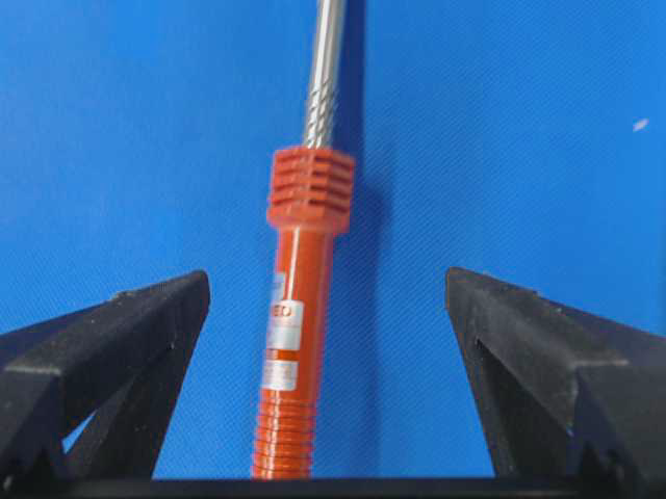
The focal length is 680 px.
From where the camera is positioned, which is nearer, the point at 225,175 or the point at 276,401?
the point at 276,401

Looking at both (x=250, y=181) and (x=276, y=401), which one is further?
(x=250, y=181)

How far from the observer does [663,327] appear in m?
0.197

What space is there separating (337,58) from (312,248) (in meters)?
0.066

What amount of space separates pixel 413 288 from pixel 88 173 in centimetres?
11.5

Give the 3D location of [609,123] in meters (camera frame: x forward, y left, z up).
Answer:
(0.206, -0.085, 0.041)

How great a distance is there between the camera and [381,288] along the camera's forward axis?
8.20 inches

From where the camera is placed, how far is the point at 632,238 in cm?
20.1

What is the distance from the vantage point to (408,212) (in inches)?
8.27

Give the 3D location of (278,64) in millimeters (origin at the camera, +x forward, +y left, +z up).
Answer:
(224, 17, 64)

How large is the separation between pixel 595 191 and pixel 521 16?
0.061 m

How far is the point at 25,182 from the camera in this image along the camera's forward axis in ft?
0.757

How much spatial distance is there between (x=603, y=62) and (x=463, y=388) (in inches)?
4.28

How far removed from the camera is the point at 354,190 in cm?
21.4

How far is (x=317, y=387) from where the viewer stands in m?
0.185

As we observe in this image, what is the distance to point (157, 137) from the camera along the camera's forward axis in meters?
0.226

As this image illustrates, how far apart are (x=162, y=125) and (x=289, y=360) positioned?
9.6 cm

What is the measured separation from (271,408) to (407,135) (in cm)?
9.4

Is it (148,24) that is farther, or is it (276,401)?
(148,24)

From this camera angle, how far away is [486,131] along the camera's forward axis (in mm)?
210

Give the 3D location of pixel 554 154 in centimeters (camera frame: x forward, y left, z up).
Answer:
(20.6, -6.9, 3.2)
